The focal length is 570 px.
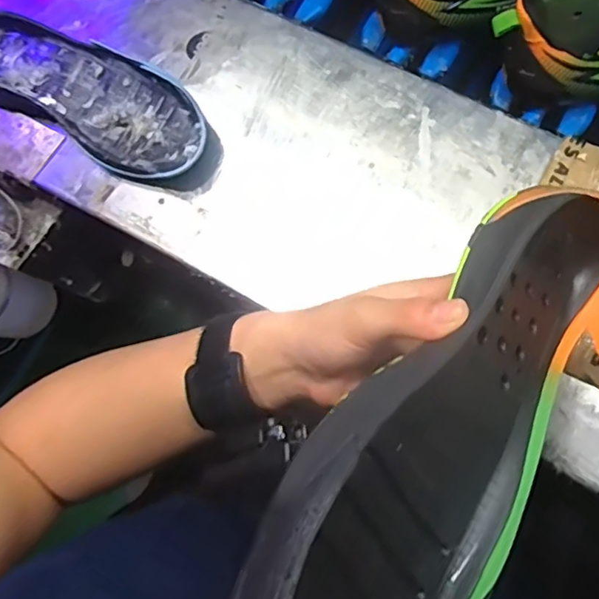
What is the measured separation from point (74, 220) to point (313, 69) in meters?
0.269

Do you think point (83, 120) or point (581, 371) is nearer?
point (581, 371)

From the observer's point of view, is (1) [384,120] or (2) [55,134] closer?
(1) [384,120]

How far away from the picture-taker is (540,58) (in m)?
0.405

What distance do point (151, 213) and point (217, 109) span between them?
0.348 ft

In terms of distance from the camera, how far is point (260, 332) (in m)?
0.315

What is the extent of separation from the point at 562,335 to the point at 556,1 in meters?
0.244

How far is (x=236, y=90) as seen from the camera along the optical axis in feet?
1.626

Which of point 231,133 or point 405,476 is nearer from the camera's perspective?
point 405,476

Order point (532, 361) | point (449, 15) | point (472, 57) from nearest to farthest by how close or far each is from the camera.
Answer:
point (532, 361) → point (449, 15) → point (472, 57)

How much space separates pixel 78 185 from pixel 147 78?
0.107 m

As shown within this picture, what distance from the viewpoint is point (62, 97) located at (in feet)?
1.639

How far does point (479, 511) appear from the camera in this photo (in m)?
0.254

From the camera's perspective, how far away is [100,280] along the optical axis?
2.211 ft

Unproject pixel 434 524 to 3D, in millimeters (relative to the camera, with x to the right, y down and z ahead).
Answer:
(56, 87, 245)

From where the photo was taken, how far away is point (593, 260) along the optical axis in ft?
0.949

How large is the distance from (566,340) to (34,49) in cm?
49.4

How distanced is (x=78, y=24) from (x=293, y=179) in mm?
263

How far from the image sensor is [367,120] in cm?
46.7

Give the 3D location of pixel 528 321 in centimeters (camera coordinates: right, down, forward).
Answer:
(11.4, 1.1, 27.8)

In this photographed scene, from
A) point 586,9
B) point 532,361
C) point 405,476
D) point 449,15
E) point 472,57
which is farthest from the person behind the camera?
point 472,57

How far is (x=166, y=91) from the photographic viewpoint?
0.489m

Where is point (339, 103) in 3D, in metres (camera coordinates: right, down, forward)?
(0.034, -0.171, 0.474)
